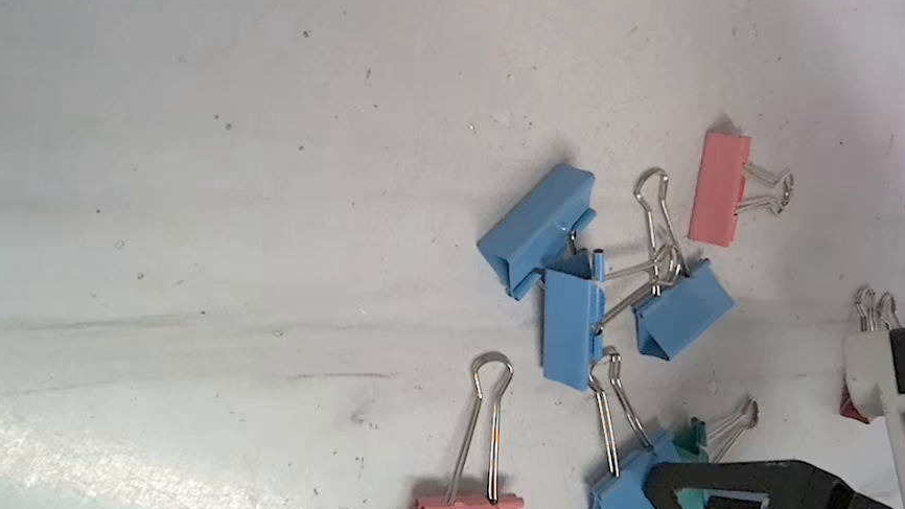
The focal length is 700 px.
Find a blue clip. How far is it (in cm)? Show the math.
Pixel: (552, 211)
Edges: (496, 275), (589, 172)
Size in pixels = sqrt((589 - 496)^2 + (275 - 172)^2) = 139 px
Actual size: about 5.3 cm
Distance = focal length * actual size / size in pixels = 700 * 5.3 / 139 = 26.7 cm
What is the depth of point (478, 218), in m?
0.27
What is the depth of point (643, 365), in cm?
34.7
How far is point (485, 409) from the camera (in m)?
0.29
